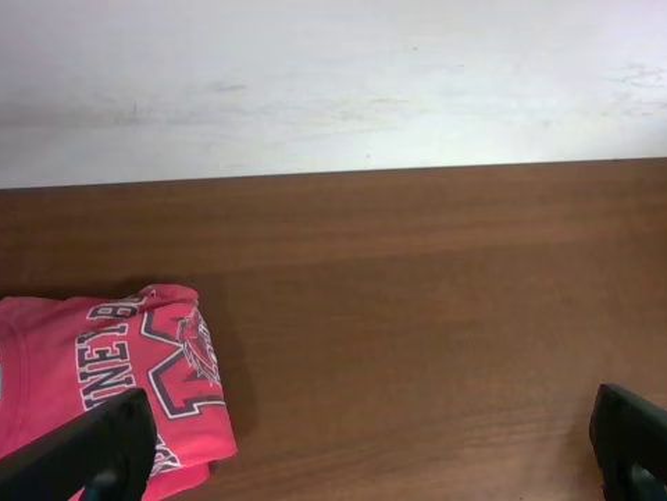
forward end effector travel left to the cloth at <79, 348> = 10.9 inches
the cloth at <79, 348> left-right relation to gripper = Left
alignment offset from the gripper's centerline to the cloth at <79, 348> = 11.4 inches left; 8.0 inches down
